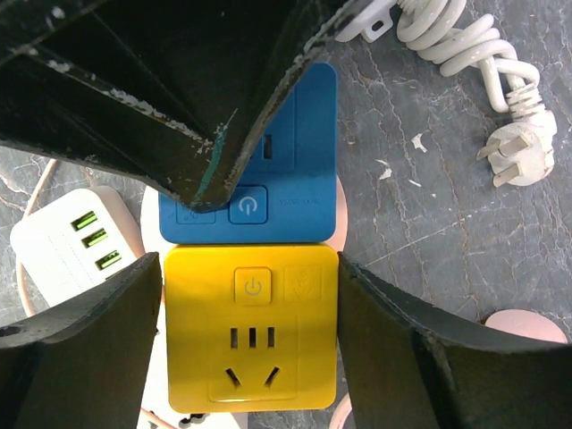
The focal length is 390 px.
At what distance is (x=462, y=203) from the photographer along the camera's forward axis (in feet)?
0.755

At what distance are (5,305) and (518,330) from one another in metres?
0.288

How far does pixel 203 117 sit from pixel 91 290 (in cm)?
5.6

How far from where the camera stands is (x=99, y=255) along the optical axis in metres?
0.176

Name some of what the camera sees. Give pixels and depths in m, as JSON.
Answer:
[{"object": "yellow cube plug adapter", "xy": [252, 331], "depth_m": 0.130}]

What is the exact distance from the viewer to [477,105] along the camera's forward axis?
0.742 ft

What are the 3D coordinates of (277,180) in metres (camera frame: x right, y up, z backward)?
(-0.003, 0.011, -0.127)

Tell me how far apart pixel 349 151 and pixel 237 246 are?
0.114m

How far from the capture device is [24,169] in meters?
0.196

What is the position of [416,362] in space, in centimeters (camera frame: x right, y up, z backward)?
(2.4, -2.8, -7.4)

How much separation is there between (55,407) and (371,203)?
0.610 ft

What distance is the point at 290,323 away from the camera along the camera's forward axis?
0.131 meters

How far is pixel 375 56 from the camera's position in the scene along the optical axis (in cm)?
21.6

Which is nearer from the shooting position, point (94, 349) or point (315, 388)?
point (94, 349)

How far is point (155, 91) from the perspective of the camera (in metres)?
0.075

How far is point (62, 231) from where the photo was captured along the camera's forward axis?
17.2 centimetres

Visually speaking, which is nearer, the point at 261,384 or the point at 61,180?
the point at 261,384

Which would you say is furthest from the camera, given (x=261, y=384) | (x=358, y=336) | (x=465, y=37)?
(x=465, y=37)
